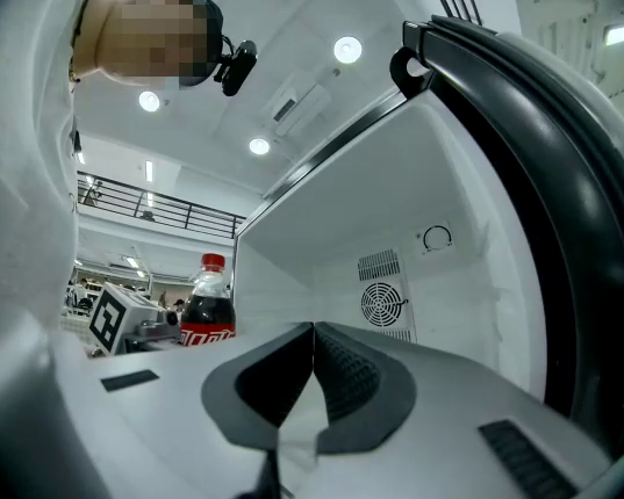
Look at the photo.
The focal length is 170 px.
Q1. Work out whether the point at (253, 89) or the point at (291, 140) is the more distant one.
A1. Depth comparison of the point at (253, 89) and the point at (291, 140): the farther is the point at (291, 140).

Q2. Tell me the distance from the viewpoint to the point at (278, 85). [metres]
A2. Seen from the camera, the point at (278, 85) lies at a depth of 2.45 m.

Q3. Next: the point at (258, 176) or the point at (180, 109), which is closer to the camera?
A3. The point at (258, 176) and the point at (180, 109) differ in depth, and the closer of them is the point at (180, 109).

Q4. Quick one: depth of the point at (281, 171)? [metres]
A4. From where the picture was taken, the point at (281, 171) is about 4.62 m away.

